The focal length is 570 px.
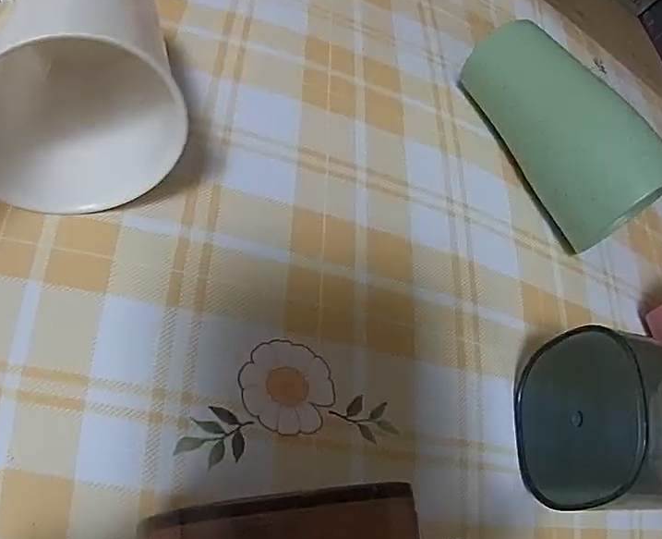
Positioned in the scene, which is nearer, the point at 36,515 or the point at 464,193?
the point at 36,515

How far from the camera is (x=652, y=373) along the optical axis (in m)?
0.156

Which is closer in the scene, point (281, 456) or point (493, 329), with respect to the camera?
point (281, 456)

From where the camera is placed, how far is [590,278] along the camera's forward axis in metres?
0.264

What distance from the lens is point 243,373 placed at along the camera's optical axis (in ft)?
0.532

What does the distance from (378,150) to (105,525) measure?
0.173 metres

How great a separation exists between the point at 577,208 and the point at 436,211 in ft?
0.217

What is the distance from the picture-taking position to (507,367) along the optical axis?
0.210m

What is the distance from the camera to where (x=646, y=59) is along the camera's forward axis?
1.908 ft

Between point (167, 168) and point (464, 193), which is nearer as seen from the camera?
point (167, 168)

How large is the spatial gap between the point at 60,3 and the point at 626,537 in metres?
0.283

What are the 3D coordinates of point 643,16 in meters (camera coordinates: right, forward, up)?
(0.433, 0.655, 0.380)

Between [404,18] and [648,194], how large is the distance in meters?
0.162

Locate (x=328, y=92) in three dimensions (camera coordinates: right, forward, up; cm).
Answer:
(0.0, 23.5, 7.6)

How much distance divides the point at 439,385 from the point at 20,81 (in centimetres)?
16.0

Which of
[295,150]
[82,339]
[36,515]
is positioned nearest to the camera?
[36,515]

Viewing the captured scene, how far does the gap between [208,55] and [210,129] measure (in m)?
0.041

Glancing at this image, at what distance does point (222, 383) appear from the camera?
0.518 feet

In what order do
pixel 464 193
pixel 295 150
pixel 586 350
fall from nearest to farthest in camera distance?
pixel 586 350 → pixel 295 150 → pixel 464 193

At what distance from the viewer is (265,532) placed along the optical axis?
0.282 ft

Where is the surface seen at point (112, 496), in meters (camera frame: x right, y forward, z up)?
(-0.057, 0.130, -0.057)

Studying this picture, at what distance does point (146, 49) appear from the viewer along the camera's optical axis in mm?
129

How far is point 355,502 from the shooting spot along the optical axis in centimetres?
9.4
